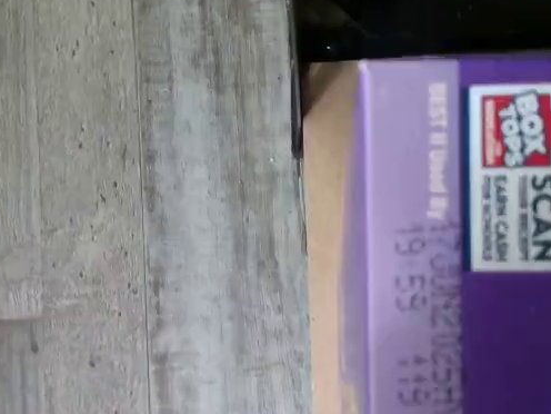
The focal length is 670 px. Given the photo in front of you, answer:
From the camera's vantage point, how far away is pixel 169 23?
377 mm

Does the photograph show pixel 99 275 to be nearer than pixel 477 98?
No

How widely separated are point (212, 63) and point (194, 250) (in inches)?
4.09

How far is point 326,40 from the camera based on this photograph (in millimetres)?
298

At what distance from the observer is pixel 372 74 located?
0.305 feet

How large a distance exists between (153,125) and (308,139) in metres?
0.114

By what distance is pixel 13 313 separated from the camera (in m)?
0.367

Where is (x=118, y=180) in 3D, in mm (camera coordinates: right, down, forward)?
(-87, -14, 372)

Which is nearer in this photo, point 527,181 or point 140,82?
point 527,181

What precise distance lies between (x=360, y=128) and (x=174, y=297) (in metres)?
0.284

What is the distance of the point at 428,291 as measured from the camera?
90 mm

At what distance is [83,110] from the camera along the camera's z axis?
0.375 m

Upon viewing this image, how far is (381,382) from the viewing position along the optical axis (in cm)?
9.0

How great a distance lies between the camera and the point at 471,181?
91 mm

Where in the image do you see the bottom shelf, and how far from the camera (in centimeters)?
[326, 285], 29.0 centimeters

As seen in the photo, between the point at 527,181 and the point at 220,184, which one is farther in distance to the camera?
the point at 220,184

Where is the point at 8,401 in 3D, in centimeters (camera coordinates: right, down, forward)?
(-14.6, 10.6, 36.4)

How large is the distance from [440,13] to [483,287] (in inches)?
7.53
